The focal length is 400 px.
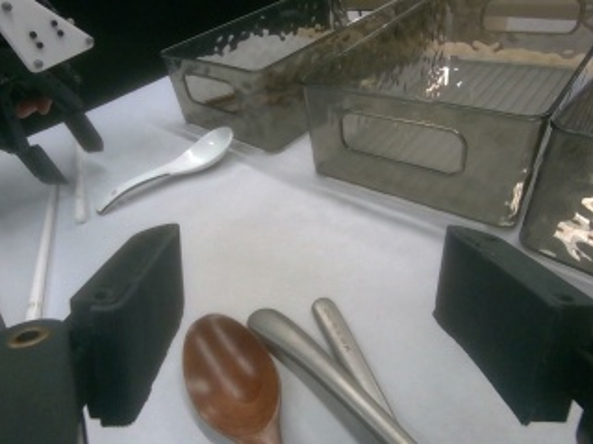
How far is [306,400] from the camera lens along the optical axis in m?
0.188

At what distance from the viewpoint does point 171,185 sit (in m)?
0.347

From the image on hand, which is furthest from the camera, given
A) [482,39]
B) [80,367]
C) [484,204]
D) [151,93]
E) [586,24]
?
[151,93]

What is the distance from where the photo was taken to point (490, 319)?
8.5 cm

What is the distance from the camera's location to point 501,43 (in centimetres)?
42.8

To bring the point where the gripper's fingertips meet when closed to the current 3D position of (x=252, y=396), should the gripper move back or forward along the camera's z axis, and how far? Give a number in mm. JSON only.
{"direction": "forward", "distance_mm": 63}

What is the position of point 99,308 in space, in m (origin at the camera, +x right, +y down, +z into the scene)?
(-0.031, 0.014, 0.062)

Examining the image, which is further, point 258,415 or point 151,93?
point 151,93

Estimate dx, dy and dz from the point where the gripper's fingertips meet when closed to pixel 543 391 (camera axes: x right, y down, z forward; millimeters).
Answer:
(42, 24, -39)

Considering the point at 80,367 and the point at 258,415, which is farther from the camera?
the point at 258,415

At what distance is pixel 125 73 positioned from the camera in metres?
1.048

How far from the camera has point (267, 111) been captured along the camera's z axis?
1.099 ft

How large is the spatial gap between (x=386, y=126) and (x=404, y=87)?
160mm

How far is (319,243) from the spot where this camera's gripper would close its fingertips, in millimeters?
155

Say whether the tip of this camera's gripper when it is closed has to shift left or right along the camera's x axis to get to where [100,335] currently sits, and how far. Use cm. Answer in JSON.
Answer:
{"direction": "left", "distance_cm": 3.4}

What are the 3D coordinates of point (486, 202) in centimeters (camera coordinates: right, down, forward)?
(11.3, -1.2, 24.6)

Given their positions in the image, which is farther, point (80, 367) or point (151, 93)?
point (151, 93)

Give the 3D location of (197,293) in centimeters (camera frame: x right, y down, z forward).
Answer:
(-6.2, 4.4, 24.8)

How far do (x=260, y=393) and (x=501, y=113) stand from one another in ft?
0.588

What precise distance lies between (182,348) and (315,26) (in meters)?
0.484

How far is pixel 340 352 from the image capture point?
20.0 centimetres

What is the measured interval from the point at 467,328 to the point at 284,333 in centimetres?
12.8

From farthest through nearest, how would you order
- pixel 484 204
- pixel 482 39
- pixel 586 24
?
pixel 482 39, pixel 586 24, pixel 484 204

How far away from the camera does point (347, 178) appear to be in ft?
1.008

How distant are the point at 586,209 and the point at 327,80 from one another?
0.189m

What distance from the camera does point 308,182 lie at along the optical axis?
1.057 ft

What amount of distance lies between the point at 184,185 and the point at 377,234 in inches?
6.79
